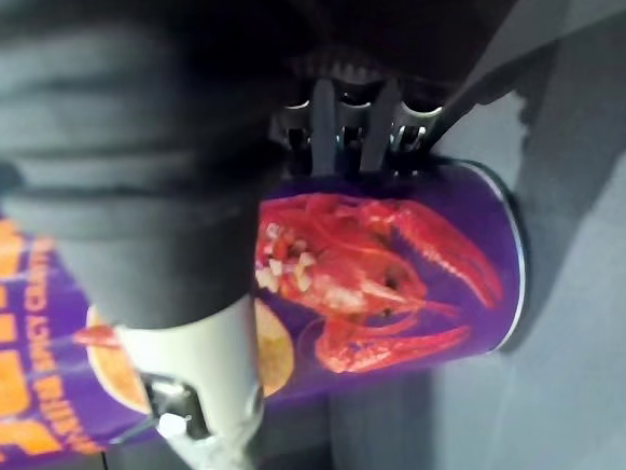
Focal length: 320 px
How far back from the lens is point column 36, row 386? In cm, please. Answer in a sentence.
Point column 36, row 386 has a depth from the camera of 6.9 cm.
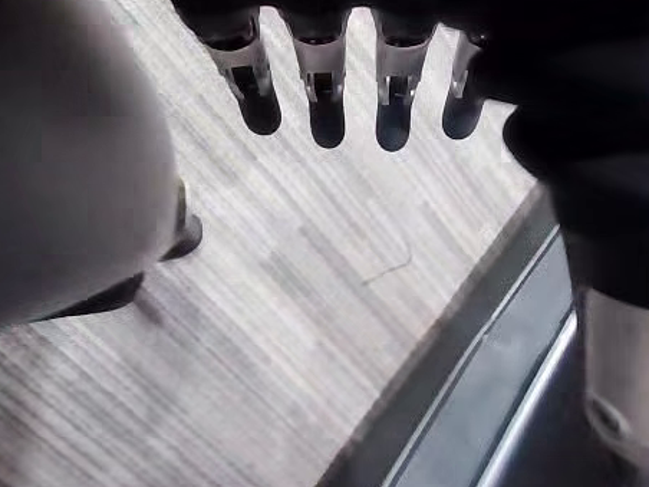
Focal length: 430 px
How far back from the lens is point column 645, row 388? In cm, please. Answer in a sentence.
Point column 645, row 388 has a depth from the camera of 7.0 cm.
